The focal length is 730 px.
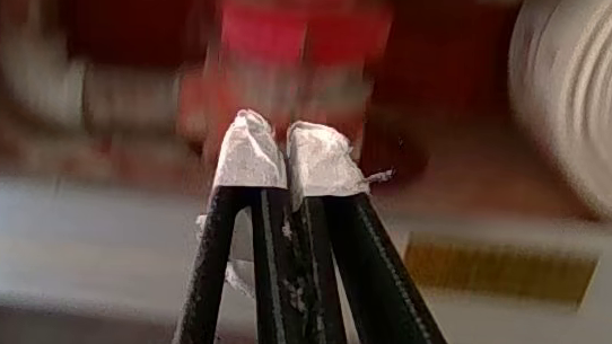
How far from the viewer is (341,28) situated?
0.367m

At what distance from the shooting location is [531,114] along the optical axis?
16.54 inches

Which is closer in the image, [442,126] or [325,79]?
[325,79]

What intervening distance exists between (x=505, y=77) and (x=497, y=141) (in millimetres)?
50

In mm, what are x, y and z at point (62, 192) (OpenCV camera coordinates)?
(-124, 10, 362)

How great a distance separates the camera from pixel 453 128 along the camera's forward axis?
0.497 metres

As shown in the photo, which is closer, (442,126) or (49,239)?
(49,239)

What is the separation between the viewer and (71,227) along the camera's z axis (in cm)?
37.0

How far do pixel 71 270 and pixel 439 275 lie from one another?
0.192 metres

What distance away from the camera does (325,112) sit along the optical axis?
393mm

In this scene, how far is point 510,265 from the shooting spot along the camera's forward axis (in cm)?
37.5

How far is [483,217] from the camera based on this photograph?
379 millimetres

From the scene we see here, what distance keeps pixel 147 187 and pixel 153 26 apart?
16.3 cm

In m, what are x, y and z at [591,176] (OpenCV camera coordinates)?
(0.143, 0.002, 0.389)

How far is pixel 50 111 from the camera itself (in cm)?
41.5

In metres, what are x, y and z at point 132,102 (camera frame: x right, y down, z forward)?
(-0.101, -0.041, 0.417)

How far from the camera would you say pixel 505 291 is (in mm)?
383

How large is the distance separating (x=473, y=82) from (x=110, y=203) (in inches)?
10.47

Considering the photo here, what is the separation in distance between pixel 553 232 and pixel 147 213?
0.665ft

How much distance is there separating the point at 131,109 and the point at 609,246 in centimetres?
26.2
